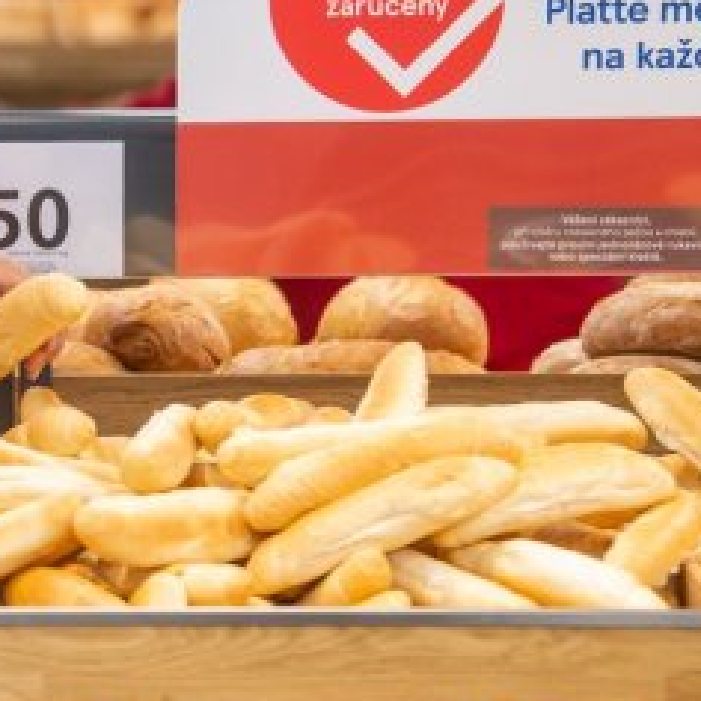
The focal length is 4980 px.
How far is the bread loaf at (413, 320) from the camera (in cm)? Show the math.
Edge pixels: (324, 307), (489, 332)
Physical size ≈ 17.9 cm
Apparent size = √((489 - 324)² + (332 - 307)²) = 167 px
Distance from the camera = focal length × physical size / apparent size = 4980 × 17.9 / 167 = 533.8 cm
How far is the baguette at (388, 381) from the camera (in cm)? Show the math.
Edge pixels: (393, 343), (393, 418)
Physical size ≈ 6.7 cm
Apparent size = 418 - 343 = 75 px
Distance from the camera = focal length × physical size / apparent size = 4980 × 6.7 / 75 = 444.9 cm
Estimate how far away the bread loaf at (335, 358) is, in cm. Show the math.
Edge pixels: (219, 368), (485, 368)
Physical size ≈ 27.6 cm
Apparent size = 485 - 219 = 266 px
Distance from the camera = focal length × physical size / apparent size = 4980 × 27.6 / 266 = 516.7 cm
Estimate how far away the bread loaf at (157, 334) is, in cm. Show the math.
Edge pixels: (81, 337), (230, 337)
Physical size ≈ 15.7 cm
Apparent size = 230 - 81 = 149 px
Distance from the camera = focal length × physical size / apparent size = 4980 × 15.7 / 149 = 524.7 cm
